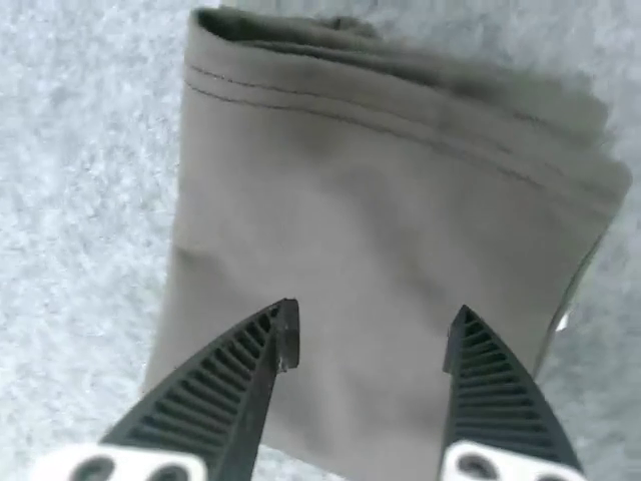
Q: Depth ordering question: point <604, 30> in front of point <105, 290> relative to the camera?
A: yes
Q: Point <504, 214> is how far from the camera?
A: 166 millimeters
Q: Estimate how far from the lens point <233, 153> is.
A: 181 millimeters
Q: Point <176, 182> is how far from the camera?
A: 202 millimeters
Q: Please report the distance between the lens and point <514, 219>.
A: 165 millimeters
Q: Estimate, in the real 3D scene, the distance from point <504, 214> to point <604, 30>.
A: 73 millimeters
